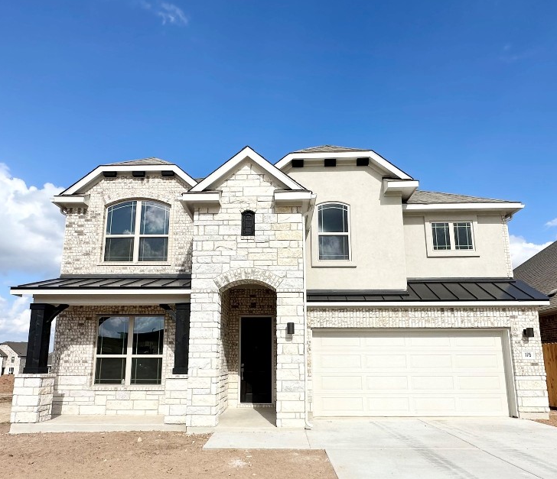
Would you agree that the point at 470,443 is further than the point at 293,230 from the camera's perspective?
No

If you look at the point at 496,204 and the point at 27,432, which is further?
the point at 496,204

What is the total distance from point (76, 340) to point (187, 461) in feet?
21.1

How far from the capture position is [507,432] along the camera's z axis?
8690 millimetres

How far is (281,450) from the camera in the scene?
24.3ft

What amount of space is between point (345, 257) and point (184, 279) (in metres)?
4.89

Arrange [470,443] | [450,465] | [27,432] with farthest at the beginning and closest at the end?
[27,432]
[470,443]
[450,465]

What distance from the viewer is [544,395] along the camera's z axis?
1033cm

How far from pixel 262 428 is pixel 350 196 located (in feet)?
23.8

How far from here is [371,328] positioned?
430 inches

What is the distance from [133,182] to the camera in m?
13.1

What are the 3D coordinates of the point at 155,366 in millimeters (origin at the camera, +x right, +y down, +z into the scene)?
(-3489, 3613, 11535)

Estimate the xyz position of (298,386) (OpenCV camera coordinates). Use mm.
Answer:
(466, 3373, 9225)

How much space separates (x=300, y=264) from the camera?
987 cm

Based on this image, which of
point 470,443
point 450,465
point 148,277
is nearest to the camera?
point 450,465

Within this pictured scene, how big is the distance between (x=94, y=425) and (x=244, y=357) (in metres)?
4.13

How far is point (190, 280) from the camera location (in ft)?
37.7

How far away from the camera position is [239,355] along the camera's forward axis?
38.5 feet

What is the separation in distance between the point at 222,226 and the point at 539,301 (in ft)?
28.5

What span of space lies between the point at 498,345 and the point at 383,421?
3817 mm

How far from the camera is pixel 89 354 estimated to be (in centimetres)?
1160

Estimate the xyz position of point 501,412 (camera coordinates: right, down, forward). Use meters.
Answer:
(5.89, 4.59, 10.47)
